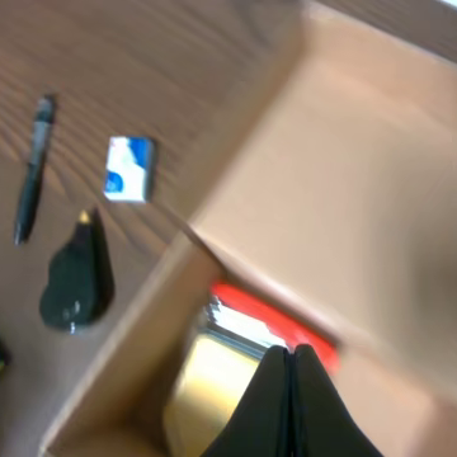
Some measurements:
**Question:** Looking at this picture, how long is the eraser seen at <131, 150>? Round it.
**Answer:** In real life, the eraser seen at <131, 150> is about 6 centimeters long.

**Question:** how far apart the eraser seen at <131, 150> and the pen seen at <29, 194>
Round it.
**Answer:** The eraser seen at <131, 150> and the pen seen at <29, 194> sit about 10 centimeters from each other.

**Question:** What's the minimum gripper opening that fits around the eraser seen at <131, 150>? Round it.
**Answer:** From the image, the width of the eraser seen at <131, 150> is estimated at 4 centimeters.

